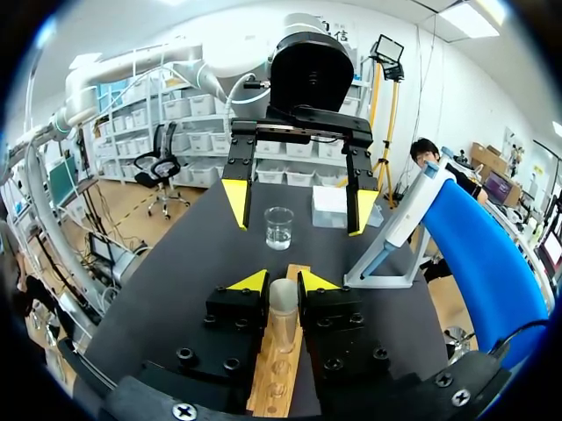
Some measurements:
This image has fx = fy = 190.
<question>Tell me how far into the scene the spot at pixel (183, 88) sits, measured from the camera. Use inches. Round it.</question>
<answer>72</answer>
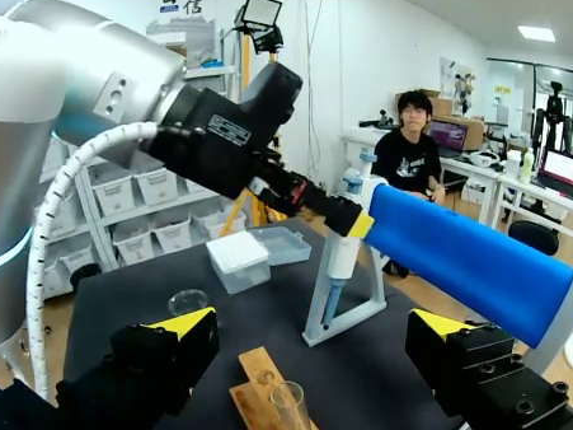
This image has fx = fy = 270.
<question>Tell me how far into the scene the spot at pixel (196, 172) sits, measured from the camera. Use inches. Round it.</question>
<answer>7</answer>
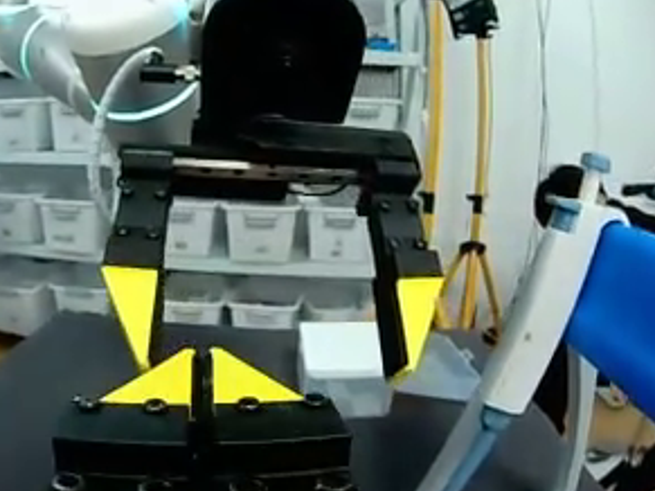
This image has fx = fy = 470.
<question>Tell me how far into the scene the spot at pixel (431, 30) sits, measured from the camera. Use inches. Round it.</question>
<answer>65</answer>
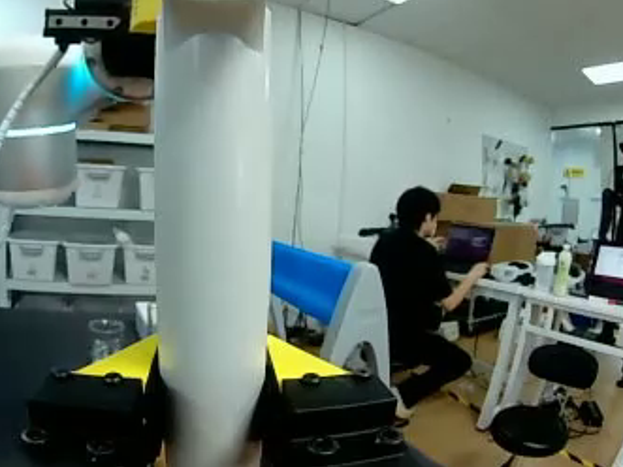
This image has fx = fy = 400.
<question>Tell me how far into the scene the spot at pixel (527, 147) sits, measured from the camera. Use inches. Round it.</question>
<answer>189</answer>
